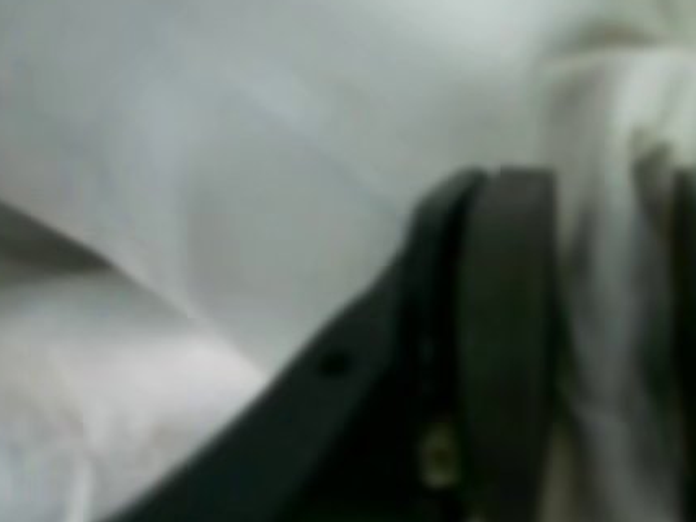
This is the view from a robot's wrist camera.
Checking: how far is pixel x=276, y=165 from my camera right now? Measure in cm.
15.7 centimeters.
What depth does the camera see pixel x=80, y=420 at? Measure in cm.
Roughly 17.7 centimeters from the viewpoint.
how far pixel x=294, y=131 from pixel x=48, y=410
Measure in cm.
Estimated: 6.8 centimeters.
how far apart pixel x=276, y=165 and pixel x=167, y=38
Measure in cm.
Looks like 2.7 centimeters.
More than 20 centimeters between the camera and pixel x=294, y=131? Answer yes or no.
no
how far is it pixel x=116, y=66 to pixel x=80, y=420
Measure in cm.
Somewhere around 6.2 centimeters.
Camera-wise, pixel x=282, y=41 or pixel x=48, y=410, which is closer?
Pixel x=282, y=41 is nearer.
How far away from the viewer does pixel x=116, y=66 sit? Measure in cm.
I'd say 16.4 centimeters.
